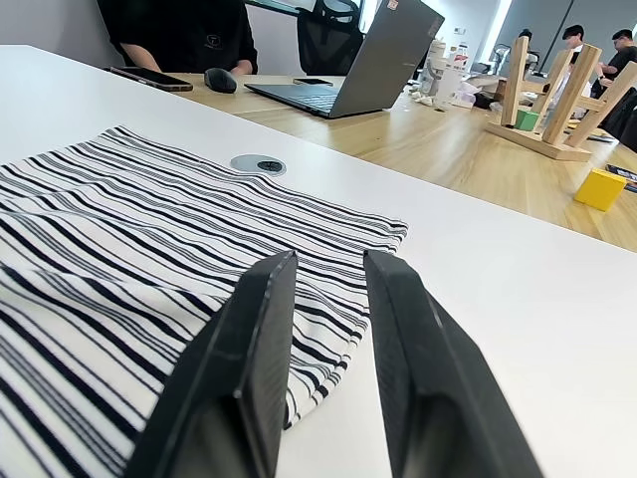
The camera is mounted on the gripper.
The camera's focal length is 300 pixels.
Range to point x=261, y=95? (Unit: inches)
26.6
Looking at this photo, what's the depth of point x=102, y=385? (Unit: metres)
0.123
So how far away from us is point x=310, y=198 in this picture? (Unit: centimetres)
29.0
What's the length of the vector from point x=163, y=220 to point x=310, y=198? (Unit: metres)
0.129
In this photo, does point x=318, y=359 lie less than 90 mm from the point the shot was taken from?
no
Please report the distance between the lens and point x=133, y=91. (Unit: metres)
0.484
